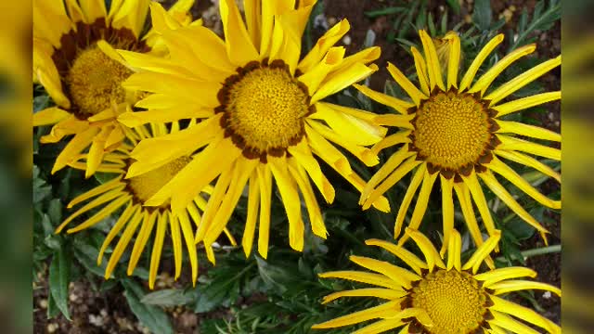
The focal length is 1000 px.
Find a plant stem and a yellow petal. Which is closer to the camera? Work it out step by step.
Plant stem: pixel (536, 251), depth ≈ 41.9 cm
Yellow petal: pixel (289, 201), depth ≈ 33.8 cm
Depths: 33.8 < 41.9
Closer: yellow petal
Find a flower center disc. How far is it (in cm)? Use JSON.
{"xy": [264, 109], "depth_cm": 34.5}
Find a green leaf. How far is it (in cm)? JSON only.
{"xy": [60, 280], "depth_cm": 41.2}
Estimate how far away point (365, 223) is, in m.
0.421
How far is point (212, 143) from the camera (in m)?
0.348
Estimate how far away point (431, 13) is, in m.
0.473
